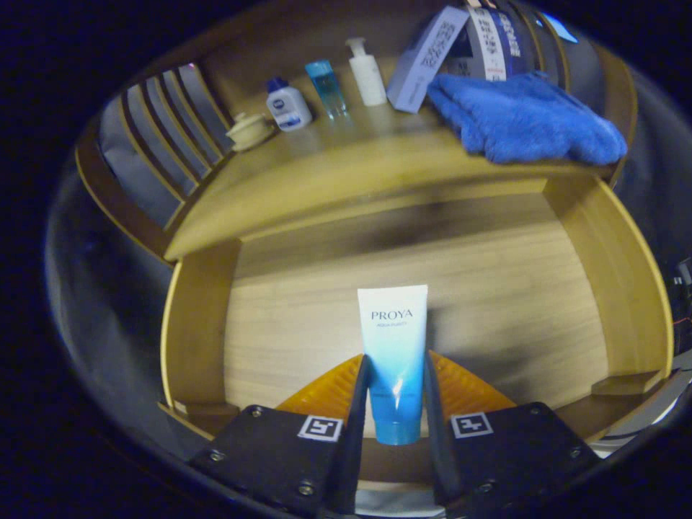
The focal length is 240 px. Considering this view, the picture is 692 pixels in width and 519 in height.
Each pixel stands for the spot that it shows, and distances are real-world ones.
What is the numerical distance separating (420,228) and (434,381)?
0.23 meters

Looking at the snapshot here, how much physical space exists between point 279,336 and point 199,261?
6.50 inches

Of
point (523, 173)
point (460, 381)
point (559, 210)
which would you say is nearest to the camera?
point (460, 381)

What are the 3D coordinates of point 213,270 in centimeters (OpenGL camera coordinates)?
(-20.1, -1.6, -31.4)

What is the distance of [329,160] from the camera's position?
9.18 inches

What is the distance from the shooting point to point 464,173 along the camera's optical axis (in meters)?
0.16

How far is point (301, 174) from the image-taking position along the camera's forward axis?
0.760 feet

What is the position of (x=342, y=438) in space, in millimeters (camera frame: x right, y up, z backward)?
(-6, -66, -56)

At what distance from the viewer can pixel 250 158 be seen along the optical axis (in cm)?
34.2

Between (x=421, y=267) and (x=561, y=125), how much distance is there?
0.742 ft

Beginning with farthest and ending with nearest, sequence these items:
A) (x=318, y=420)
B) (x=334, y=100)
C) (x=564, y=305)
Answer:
(x=334, y=100) > (x=564, y=305) > (x=318, y=420)

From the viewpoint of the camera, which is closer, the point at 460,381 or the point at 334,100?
the point at 460,381

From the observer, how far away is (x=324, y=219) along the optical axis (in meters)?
0.35

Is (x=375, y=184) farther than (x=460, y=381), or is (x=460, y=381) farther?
(x=375, y=184)

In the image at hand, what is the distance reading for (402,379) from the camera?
0.12 m

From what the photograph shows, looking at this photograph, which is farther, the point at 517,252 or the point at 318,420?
the point at 517,252

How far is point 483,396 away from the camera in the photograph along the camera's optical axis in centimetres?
7.0

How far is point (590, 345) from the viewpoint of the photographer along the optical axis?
12.9 centimetres

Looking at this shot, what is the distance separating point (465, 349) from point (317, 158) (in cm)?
27.9

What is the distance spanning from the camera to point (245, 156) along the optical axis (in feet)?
1.18

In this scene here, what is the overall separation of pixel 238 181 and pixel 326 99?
216 millimetres

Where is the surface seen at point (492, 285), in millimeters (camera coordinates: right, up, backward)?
(155, -32, -216)

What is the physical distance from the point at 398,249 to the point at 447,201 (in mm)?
113
